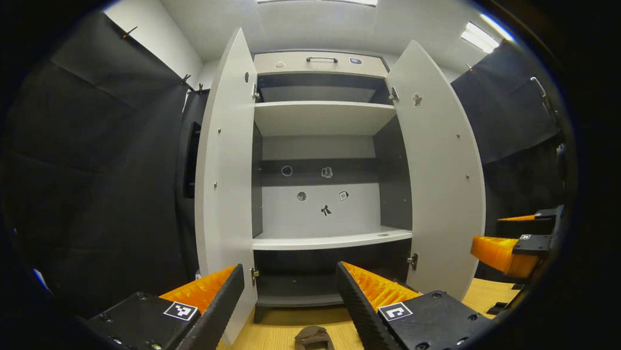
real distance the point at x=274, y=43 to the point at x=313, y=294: 246.2 centimetres
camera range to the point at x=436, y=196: 38.5 centimetres
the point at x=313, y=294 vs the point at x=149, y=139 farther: The point at x=149, y=139
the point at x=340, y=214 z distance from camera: 74.9 centimetres
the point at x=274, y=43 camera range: 164.6 centimetres
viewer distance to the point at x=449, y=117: 31.6 centimetres
